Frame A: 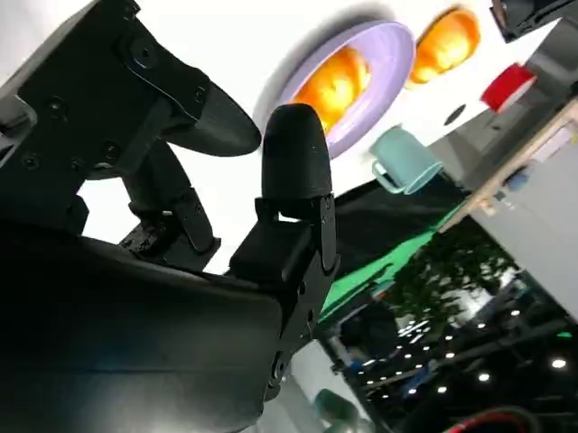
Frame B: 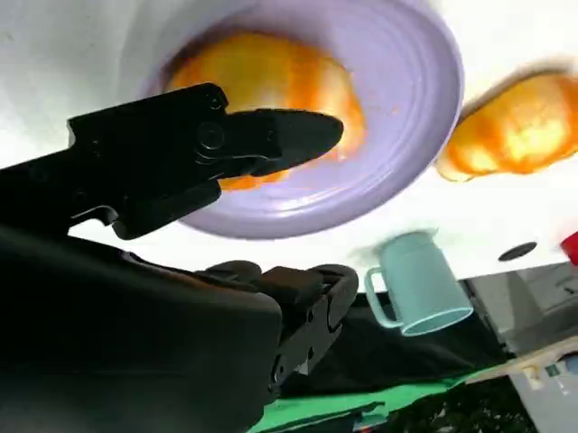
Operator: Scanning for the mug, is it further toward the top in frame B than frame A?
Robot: No
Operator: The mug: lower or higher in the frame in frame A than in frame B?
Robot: Higher
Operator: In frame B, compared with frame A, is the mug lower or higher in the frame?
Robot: Lower
